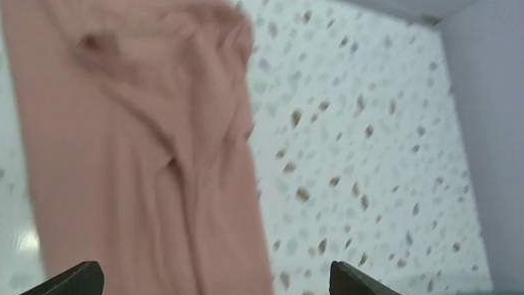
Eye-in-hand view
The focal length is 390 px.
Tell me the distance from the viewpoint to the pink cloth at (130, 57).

0.407 m

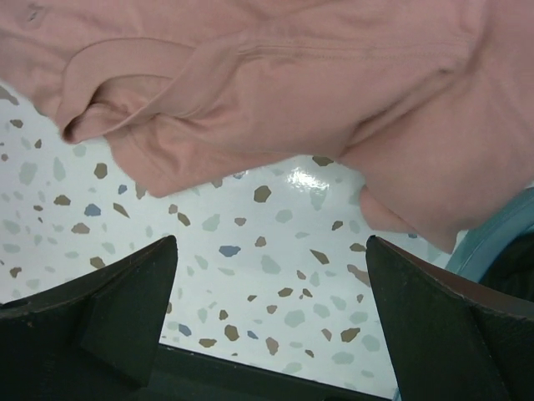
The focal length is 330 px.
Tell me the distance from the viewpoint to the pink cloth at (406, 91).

0.201 m

